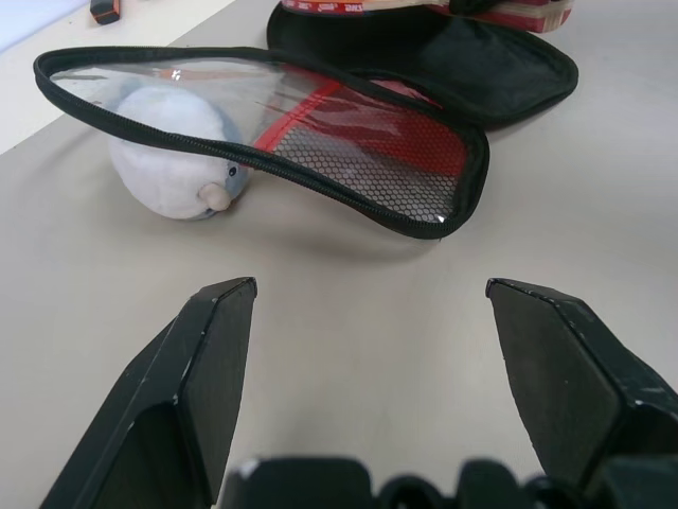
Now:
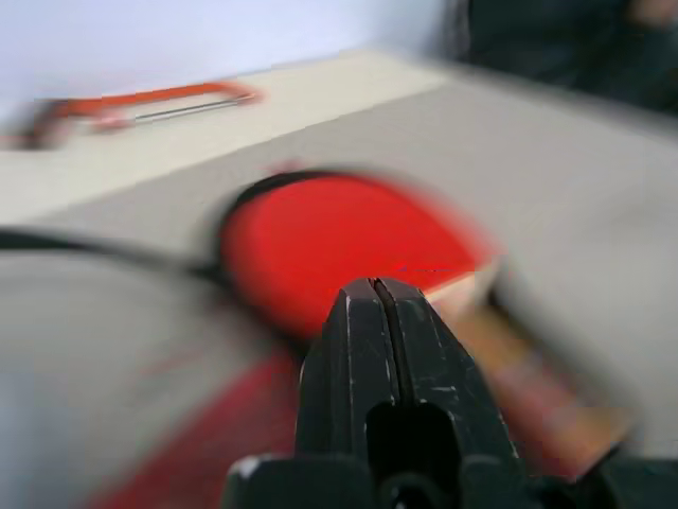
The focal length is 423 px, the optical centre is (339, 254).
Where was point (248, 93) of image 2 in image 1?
out of view
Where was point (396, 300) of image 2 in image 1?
on the gripper
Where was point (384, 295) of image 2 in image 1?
on the gripper
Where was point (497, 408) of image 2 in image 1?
on the gripper
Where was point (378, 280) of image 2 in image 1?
on the gripper
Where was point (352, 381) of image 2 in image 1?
on the gripper
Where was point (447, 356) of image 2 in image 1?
on the gripper
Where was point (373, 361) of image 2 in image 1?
on the gripper
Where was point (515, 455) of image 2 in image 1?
on the gripper
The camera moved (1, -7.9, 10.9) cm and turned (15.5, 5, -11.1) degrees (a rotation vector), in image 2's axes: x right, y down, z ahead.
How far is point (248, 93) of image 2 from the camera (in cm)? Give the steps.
Match in image 1: out of view, so can't triangulate
Depth by eye ≈ 55.2 cm
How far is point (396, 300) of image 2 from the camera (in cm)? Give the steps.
Match in image 1: it moves with the camera, so can't triangulate
Depth by eye ≈ 7.9 cm
